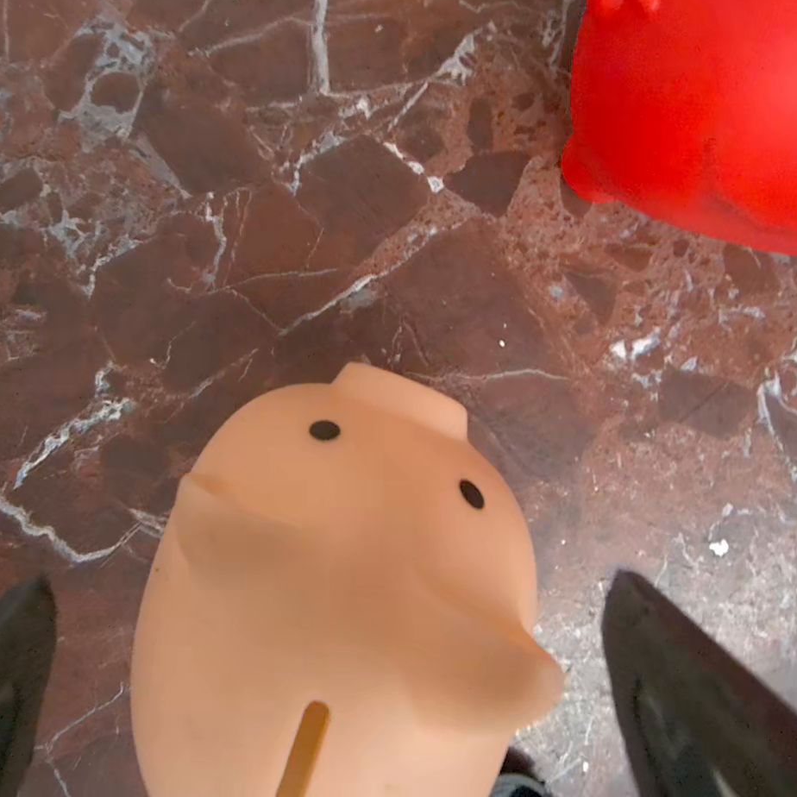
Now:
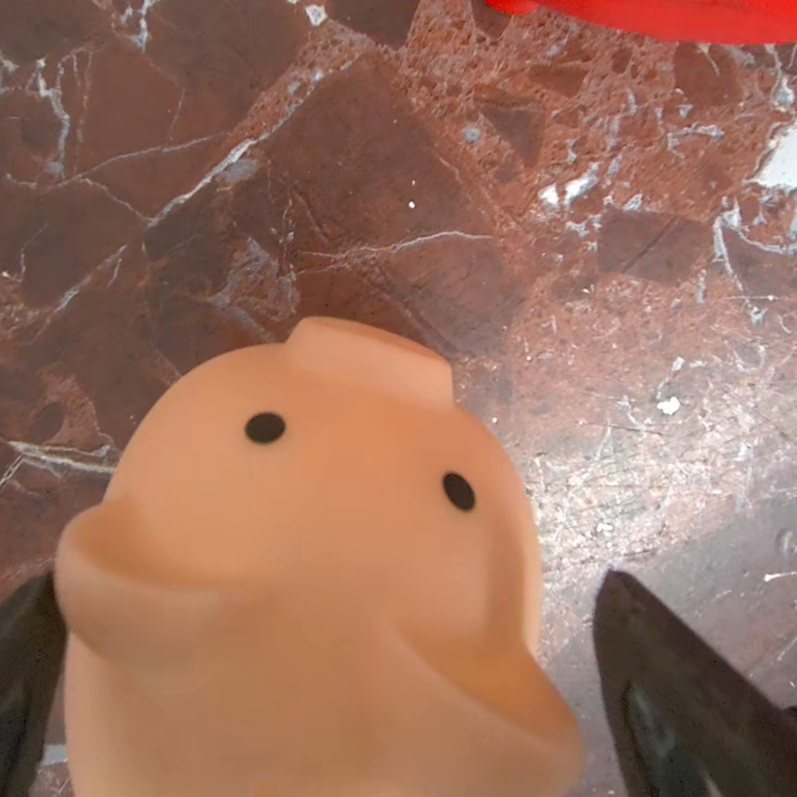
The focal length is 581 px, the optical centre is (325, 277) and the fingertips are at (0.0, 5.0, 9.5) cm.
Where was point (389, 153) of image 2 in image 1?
[486, 299]
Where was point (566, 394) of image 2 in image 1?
[628, 525]
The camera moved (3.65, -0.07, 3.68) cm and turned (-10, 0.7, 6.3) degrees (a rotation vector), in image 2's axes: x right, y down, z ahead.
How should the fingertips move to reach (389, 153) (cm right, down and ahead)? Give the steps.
In image 1: (486, 299)
Lens distortion: small
With the camera's turn undone = (486, 299) rotated by (10, -0.7, -6.3) degrees = (476, 180)
Shift in x = 476 - 389 = 87 px
Pixels from centre = 476 - 325 = 151 px
Depth = (focal length * move right - pixels from centre * move ahead) / shift = (581 * 3.65 - 151 * 3.68) / 87 = (2120.65 - 555.68) / 87 = 1564.97 / 87 = 18.0 cm
Right of the camera ≈ 2.0 cm
Down from the camera ≈ -3.6 cm
Offset = (right, down, depth) - fingertips = (2.0, -3.6, 18.0) - (0.0, 5.0, 9.5) = (2.0, -8.6, 8.5) cm
Is that point where the fingertips would close? no
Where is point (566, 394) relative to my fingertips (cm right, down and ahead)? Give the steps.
In image 1: (628, 525)
Lens distortion: small
With the camera's turn undone = (628, 525) rotated by (10, -0.7, -6.3) degrees = (622, 380)
Shift in x = 622 - 566 = 56 px
Pixels from centre = 622 - 325 = 297 px
Depth = (focal length * move right - pixels from centre * move ahead) / shift = (581 * 3.65 - 297 * 3.68) / 56 = (2120.65 - 1092.96) / 56 = 1027.69 / 56 = 18.4 cm
Right of the camera ≈ 7.6 cm
Down from the camera ≈ 3.5 cm
Offset = (right, down, depth) - fingertips = (7.6, 3.5, 18.4) - (0.0, 5.0, 9.5) = (7.6, -1.5, 8.9) cm
Is that point where the fingertips would close? no
